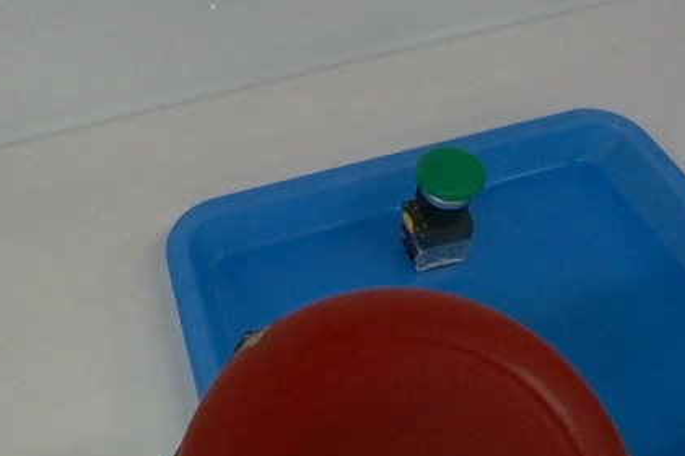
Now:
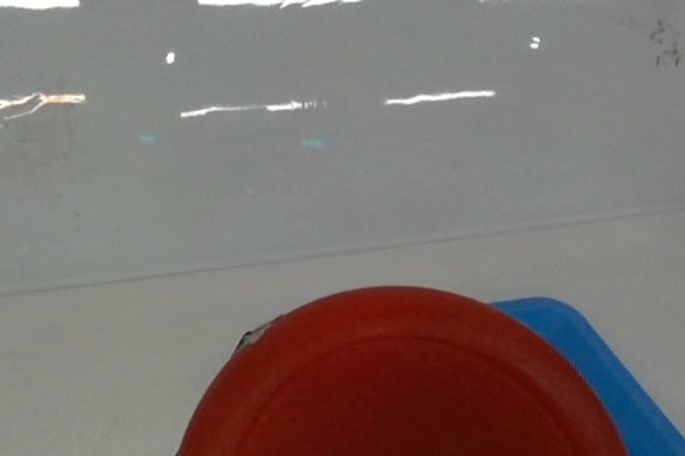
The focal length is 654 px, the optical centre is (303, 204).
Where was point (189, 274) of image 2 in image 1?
[95, 127]
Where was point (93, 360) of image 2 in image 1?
out of view
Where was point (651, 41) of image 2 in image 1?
out of view
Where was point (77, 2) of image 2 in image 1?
out of view
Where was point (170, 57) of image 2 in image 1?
out of view
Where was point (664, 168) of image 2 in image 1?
out of view
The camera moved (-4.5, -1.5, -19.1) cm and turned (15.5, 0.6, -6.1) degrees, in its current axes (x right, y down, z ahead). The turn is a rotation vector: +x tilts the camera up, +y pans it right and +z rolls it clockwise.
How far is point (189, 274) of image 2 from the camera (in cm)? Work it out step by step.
In image 1: (95, 127)
Lens distortion: small
Without the rotation = (95, 127) rotated by (-15.5, -0.6, 6.1) degrees = (87, 282)
Shift in x = 87 − 189 = -102 px
Pixels from centre = 87 − 303 = -216 px
Depth = (focal length × move right − pixels from centre × move ahead) / shift = (654 × (-4.5) − (-216) × (-19.1)) / (-102) = (-2943 − 4125.6) / (-102) = -7068.6 / (-102) = 69.3 cm
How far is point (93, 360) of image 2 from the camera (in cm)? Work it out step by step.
In image 1: out of view, so can't triangulate
Depth by eye ≈ 58.8 cm
